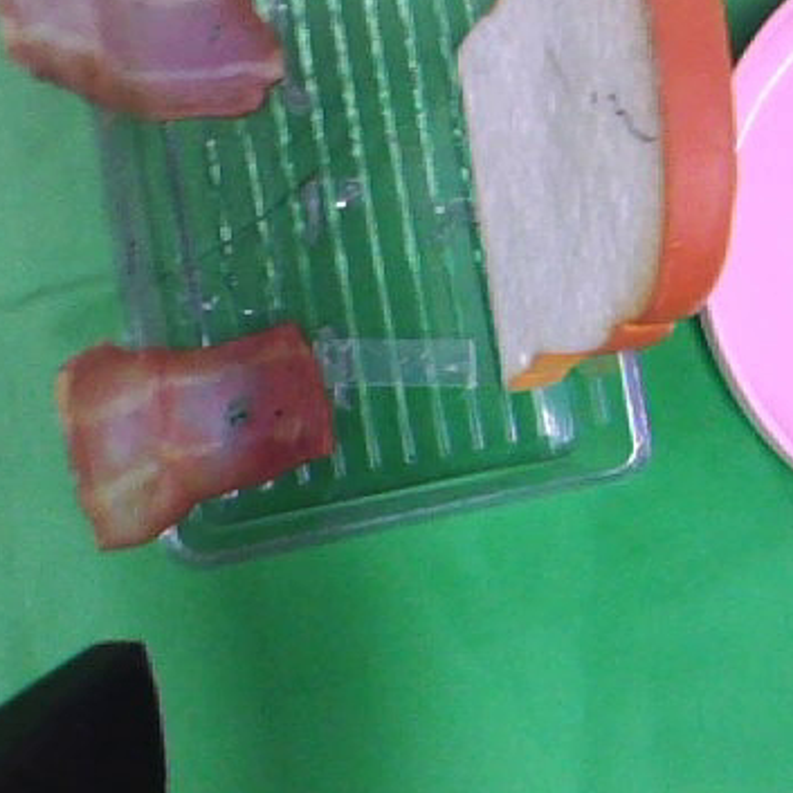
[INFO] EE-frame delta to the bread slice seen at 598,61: Right: 0 inches; up: 2 inches; forward: 7 inches
